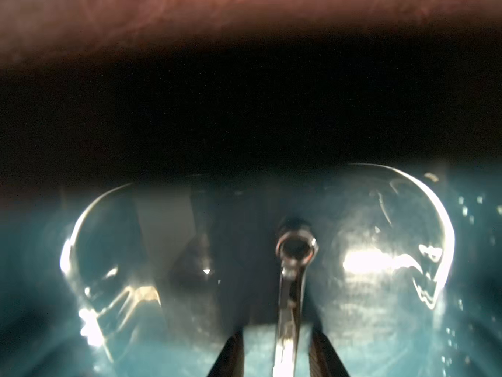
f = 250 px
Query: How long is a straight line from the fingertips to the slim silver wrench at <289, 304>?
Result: 2.0 centimetres
